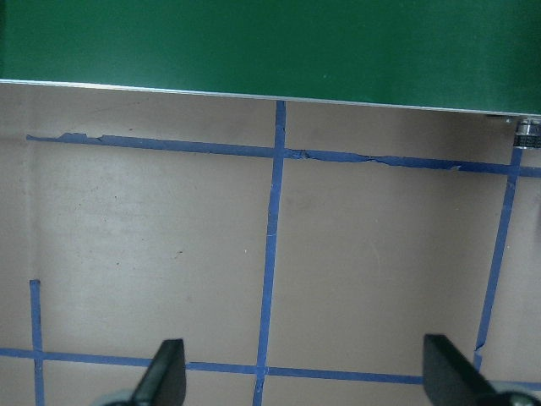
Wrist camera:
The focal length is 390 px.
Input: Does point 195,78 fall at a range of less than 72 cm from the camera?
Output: Yep.
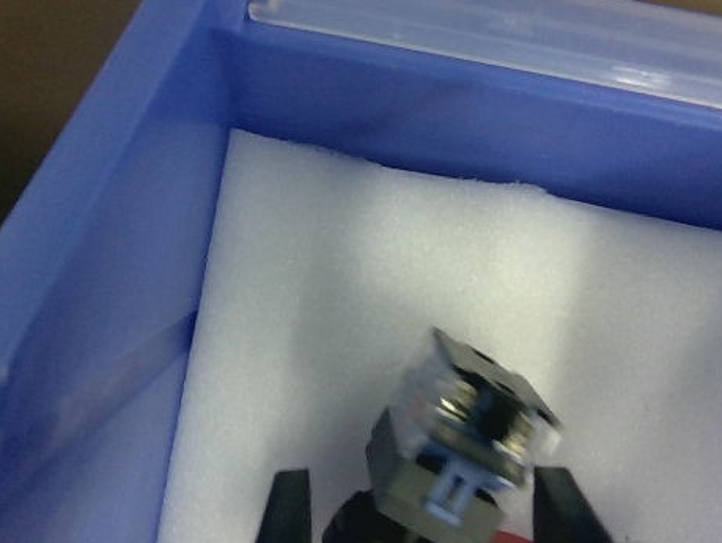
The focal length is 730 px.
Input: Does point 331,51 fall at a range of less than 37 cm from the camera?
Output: Yep.
